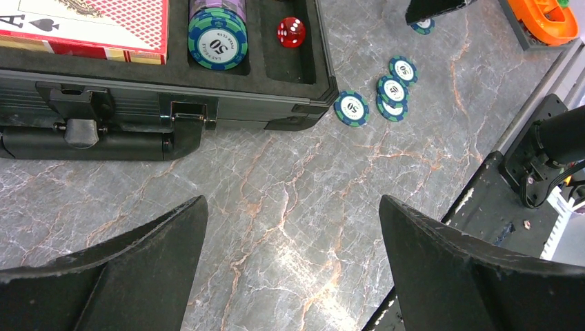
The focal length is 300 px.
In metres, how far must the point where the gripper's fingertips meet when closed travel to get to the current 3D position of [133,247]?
0.079

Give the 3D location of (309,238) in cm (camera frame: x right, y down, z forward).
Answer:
(1.0, 6.1, 25.2)

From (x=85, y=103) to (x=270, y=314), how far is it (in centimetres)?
18.5

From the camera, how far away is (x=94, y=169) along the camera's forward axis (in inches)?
8.33

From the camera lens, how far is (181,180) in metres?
0.230

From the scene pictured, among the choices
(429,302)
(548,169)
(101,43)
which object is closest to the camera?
(429,302)

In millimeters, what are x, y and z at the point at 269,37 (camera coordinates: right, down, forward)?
(-24, -109, 251)

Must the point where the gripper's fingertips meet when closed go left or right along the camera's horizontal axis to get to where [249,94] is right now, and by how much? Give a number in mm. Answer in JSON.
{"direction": "left", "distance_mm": 30}

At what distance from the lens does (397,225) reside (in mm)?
123

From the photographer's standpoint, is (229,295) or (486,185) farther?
(486,185)

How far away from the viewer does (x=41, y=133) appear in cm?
18.4

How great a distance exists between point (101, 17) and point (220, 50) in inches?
2.78

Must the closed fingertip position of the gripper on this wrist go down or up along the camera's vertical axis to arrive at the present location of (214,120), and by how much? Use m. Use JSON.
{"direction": "up", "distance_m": 0.048}

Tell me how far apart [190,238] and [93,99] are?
10.6 centimetres

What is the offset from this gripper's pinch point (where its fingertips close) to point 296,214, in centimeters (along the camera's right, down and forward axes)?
(0.2, 2.3, 10.5)

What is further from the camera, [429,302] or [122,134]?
[122,134]

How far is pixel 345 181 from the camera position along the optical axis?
28.1 cm

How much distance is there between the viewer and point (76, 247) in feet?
0.639

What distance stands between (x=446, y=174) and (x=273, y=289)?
0.741 ft

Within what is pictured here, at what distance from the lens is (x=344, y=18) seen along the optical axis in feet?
1.127

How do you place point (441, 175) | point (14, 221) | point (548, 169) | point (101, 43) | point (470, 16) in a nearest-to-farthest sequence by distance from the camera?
point (101, 43)
point (14, 221)
point (441, 175)
point (548, 169)
point (470, 16)

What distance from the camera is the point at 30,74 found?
0.156 metres

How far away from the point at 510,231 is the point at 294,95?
297mm

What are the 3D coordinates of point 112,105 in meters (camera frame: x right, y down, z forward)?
(-0.113, -0.037, 0.180)

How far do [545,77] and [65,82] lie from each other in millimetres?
612

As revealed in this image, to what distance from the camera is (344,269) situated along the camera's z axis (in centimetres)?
25.5
